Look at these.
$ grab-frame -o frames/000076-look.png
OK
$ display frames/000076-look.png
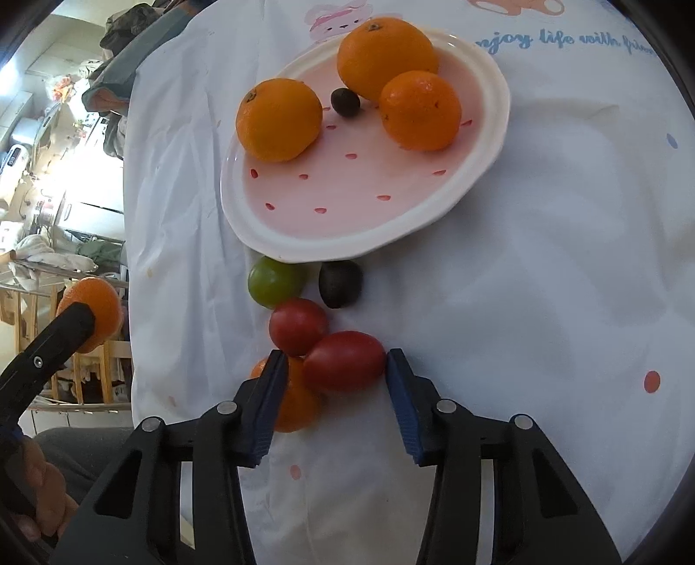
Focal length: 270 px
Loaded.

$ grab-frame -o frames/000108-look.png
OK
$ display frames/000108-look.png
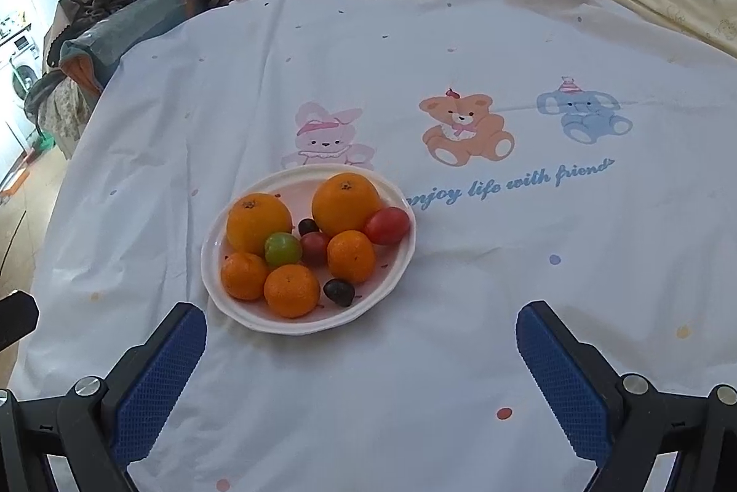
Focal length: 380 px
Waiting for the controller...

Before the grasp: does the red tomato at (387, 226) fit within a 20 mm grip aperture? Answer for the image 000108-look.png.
no

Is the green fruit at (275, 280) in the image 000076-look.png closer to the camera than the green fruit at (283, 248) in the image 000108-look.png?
yes

